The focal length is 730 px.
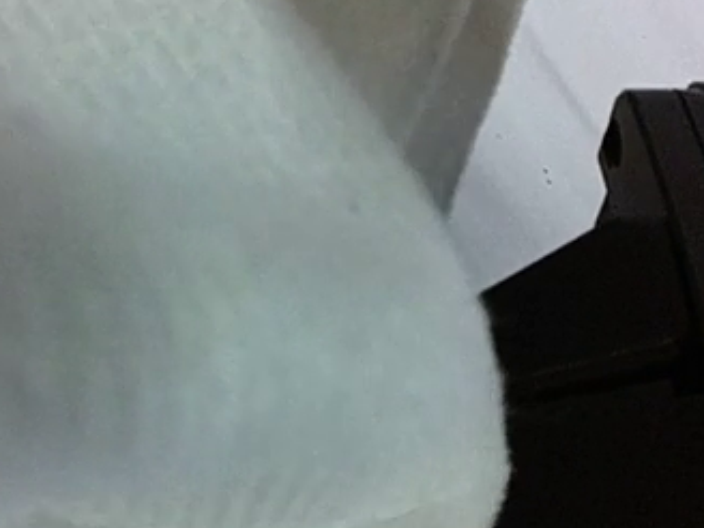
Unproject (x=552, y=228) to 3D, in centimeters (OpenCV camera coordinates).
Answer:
(5.7, -1.0, 20.4)

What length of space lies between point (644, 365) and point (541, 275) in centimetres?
1.9

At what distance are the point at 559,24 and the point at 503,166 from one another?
7.5cm

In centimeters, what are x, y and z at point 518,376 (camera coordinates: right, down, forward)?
(2.1, 1.4, 8.9)

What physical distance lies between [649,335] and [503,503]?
27mm

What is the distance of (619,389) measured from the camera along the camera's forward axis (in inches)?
3.36

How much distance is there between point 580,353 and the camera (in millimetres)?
87

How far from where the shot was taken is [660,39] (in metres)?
0.279

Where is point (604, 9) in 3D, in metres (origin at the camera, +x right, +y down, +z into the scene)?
(0.099, -0.097, 0.261)

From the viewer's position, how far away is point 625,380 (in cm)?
8.7

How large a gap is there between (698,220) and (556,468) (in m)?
0.039

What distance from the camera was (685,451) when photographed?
79 mm

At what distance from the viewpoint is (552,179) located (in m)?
0.210

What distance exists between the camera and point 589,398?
86 mm

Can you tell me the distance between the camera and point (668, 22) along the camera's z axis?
28.9cm

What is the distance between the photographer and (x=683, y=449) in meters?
0.079
